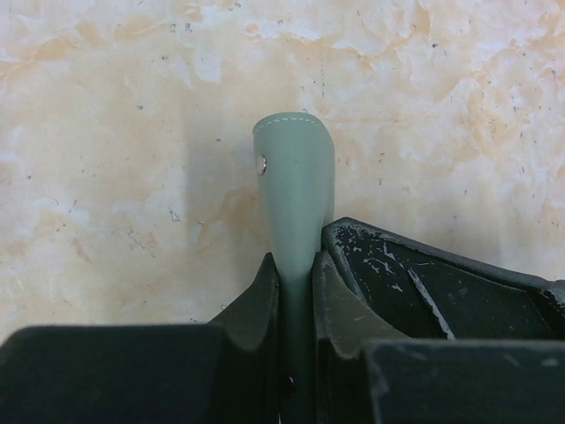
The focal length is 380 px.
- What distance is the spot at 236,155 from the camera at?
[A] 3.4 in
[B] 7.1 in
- B
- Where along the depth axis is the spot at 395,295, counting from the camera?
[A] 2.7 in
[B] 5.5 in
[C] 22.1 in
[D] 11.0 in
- B
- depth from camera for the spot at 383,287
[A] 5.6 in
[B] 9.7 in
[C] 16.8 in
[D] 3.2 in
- A
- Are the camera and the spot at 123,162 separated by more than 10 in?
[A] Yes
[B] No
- B
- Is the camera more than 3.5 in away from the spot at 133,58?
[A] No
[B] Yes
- B
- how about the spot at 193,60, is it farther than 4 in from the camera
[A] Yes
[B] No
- A
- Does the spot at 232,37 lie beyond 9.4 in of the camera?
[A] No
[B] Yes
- A
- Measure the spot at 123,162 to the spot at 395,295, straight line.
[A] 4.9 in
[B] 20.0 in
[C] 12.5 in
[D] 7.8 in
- A
